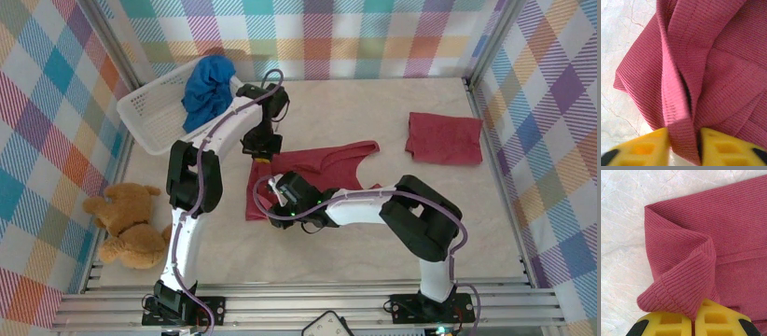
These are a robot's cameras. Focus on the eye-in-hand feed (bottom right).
the ribbed hem near (683, 287) distance from lens: 7 centimeters.
the spot at (761, 263) distance from lens: 14 centimeters.
measured depth of the spot at (766, 301): 16 centimeters.
nearest pick (the spot at (601, 281), the spot at (700, 280)): The spot at (700, 280).
the spot at (610, 294) z distance from camera: 18 centimeters.
3D dist the spot at (766, 301) to the ribbed hem near (683, 287): 15 centimeters.
